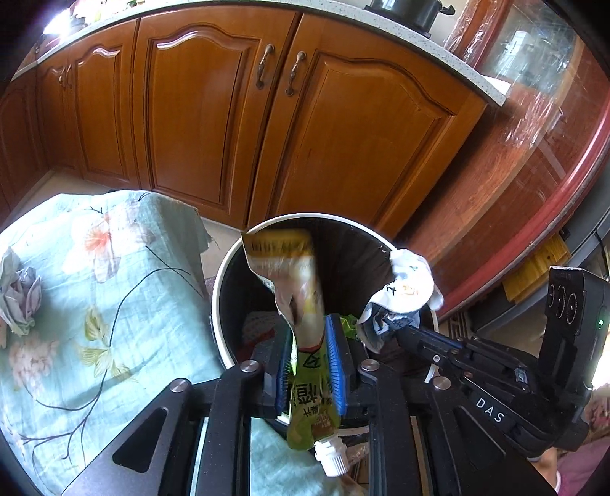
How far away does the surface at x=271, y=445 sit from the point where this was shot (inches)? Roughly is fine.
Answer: 5
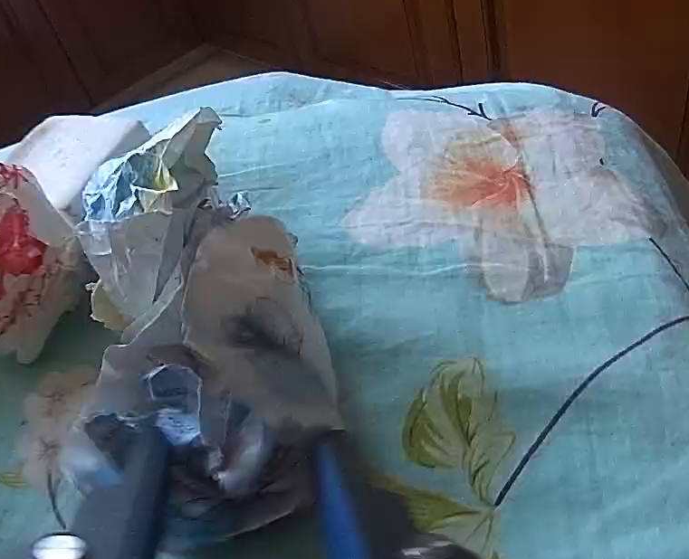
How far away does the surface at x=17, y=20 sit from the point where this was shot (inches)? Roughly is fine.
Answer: 40
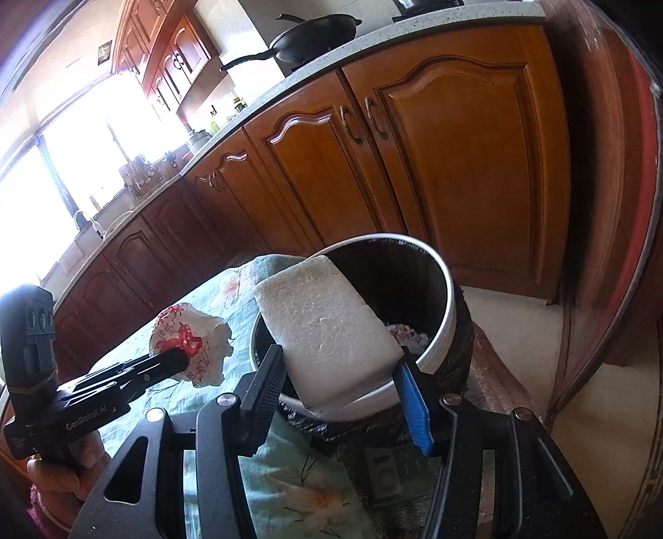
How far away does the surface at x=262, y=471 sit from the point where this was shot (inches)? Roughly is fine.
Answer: 6
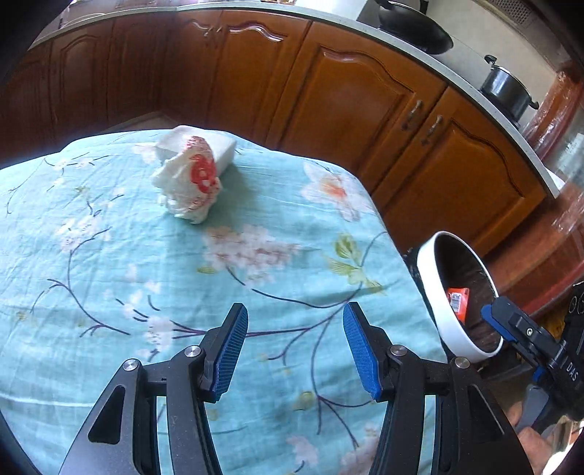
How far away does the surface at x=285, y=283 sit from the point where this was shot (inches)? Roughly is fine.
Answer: 8
